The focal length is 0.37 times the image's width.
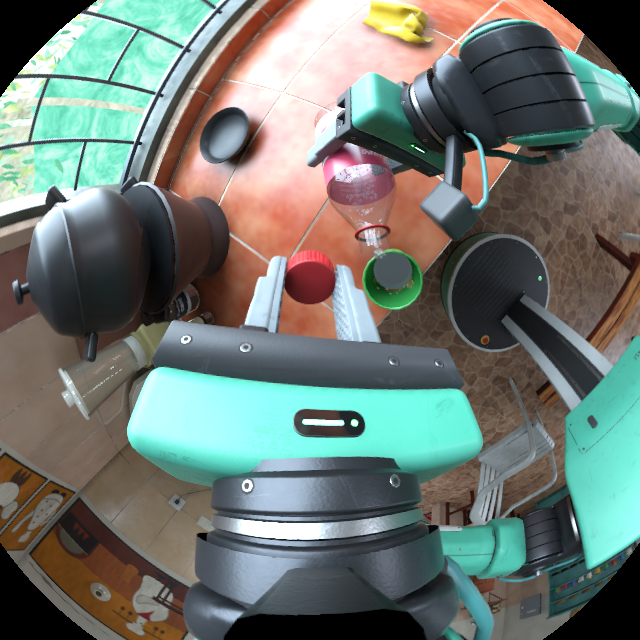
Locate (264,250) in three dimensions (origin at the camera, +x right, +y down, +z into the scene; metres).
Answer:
(-0.105, -0.132, 0.425)

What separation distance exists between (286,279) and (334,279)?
0.100 feet

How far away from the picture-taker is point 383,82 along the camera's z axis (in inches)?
3.85

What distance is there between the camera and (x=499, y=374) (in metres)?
1.229

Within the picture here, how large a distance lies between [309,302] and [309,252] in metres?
0.034

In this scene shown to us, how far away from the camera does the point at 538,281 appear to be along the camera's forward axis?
747 mm

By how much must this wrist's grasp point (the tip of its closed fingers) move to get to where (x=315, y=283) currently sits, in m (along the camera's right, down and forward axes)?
(0.004, 0.009, -0.012)

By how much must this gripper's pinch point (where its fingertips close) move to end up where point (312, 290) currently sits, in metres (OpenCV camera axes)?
(0.002, 0.014, -0.009)

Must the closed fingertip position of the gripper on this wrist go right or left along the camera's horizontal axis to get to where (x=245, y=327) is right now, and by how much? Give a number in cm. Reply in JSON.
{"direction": "left", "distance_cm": 2.3}

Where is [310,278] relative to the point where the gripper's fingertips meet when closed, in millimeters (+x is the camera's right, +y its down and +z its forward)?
(1, 7, -15)

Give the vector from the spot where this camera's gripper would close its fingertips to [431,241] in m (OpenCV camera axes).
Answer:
(0.185, -0.093, 0.171)

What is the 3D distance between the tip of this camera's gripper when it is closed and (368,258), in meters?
0.241

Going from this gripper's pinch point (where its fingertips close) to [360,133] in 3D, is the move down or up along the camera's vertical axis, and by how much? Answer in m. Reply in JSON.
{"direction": "up", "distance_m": 0.102}

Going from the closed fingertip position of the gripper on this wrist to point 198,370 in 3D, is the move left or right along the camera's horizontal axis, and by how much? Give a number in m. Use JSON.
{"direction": "left", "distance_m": 0.029}

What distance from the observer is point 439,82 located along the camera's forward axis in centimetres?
7.6

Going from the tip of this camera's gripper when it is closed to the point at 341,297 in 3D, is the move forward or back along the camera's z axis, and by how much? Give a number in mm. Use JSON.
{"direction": "back", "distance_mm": 29}

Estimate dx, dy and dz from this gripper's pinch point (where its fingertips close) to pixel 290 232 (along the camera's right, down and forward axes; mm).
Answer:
(-45, -123, 235)

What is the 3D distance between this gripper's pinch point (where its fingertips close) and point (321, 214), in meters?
0.253

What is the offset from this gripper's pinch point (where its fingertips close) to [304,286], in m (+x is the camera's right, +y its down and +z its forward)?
(-0.003, 0.011, -0.011)

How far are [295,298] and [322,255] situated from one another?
0.110ft
